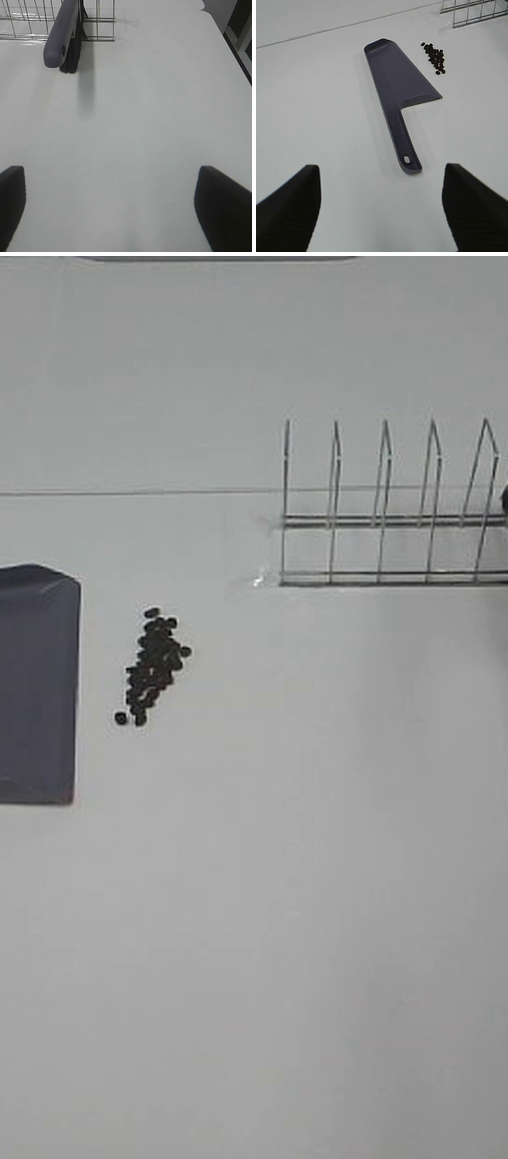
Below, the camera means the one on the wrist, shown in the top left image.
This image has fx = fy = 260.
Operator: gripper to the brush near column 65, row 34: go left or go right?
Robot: left
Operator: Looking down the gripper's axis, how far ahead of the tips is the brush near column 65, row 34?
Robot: 30.3 centimeters
